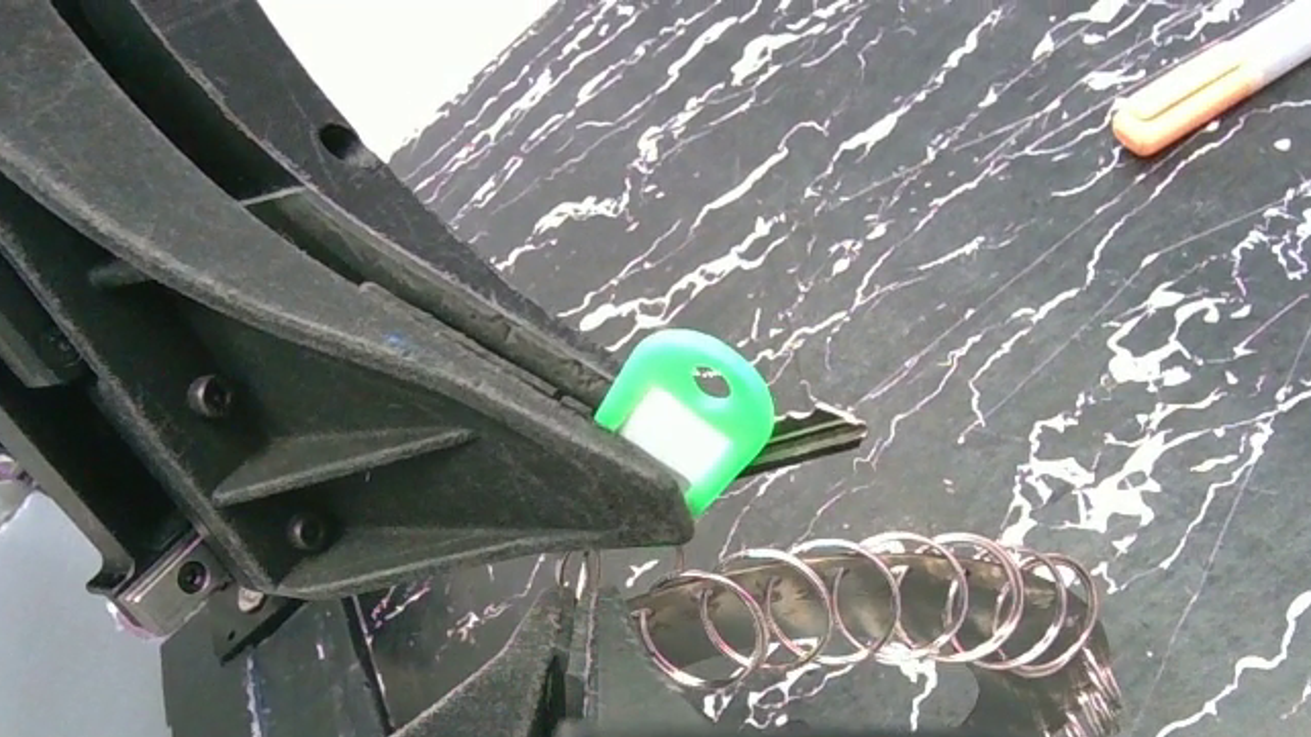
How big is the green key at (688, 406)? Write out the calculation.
Physical size ~ 2.2 cm
Edges: (632, 354), (748, 463)
Size in the image = sqrt((748 - 632)**2 + (463 - 354)**2) = 159 px
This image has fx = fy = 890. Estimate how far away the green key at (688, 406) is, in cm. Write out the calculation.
Distance from the camera = focal length * physical size / size in the image = 890 * 2.2 / 159 = 12.3 cm
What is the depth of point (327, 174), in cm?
13.8
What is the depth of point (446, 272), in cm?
13.5
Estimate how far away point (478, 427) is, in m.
0.13
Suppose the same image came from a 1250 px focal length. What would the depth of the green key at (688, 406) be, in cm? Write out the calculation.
Distance from the camera = focal length * physical size / size in the image = 1250 * 2.2 / 159 = 17.3 cm
